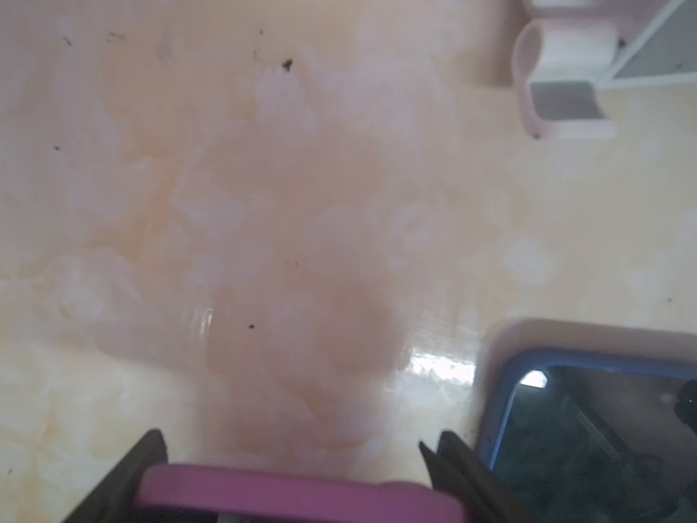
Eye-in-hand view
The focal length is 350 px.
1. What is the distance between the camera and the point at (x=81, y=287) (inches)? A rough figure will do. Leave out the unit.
4
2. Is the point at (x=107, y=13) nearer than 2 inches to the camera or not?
Nope.
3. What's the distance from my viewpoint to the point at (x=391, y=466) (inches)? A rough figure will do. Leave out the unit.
5
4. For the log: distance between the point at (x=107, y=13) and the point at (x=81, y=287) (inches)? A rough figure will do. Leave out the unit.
3
